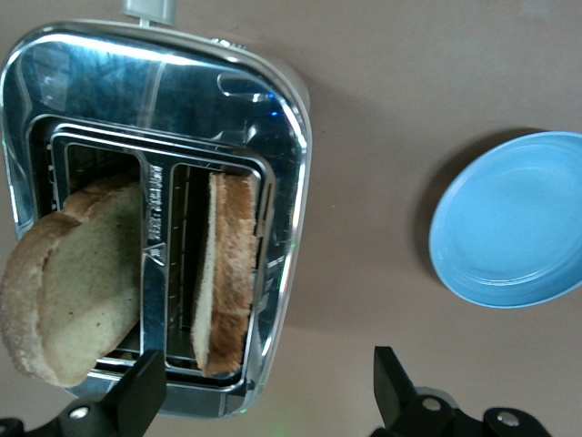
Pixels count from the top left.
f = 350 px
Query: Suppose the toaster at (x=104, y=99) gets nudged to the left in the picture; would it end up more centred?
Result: no
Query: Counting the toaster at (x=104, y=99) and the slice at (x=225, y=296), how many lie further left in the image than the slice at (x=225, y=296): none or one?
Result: one
